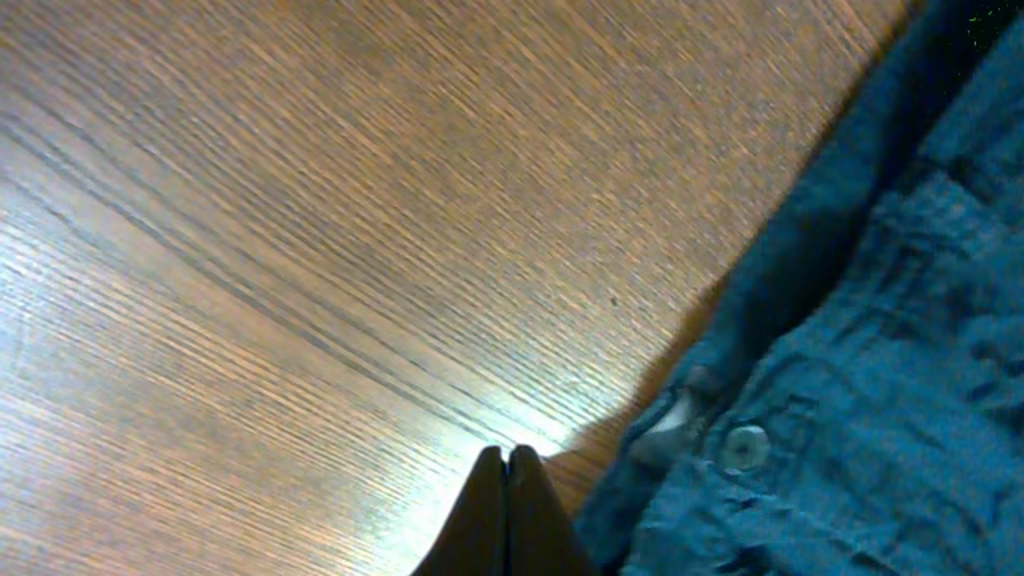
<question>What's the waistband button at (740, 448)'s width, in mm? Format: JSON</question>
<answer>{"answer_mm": 18}</answer>
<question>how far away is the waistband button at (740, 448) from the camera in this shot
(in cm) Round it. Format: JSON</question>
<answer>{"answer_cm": 19}</answer>
